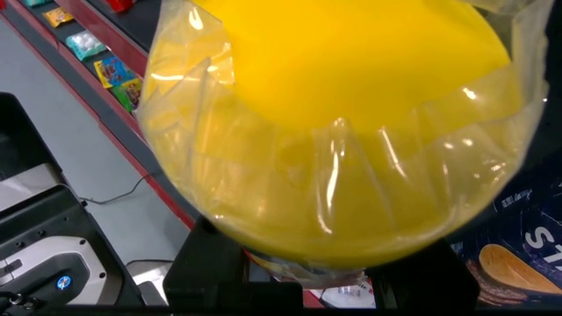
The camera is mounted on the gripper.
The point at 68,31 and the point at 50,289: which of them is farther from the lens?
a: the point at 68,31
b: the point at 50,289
a
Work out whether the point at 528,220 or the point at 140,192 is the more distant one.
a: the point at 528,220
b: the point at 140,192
b
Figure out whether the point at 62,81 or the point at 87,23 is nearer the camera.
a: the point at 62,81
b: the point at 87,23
b
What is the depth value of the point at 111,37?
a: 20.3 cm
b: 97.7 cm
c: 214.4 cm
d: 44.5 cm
d
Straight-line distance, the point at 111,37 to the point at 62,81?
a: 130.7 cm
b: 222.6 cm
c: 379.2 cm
a
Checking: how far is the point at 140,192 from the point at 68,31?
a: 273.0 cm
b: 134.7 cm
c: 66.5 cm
c
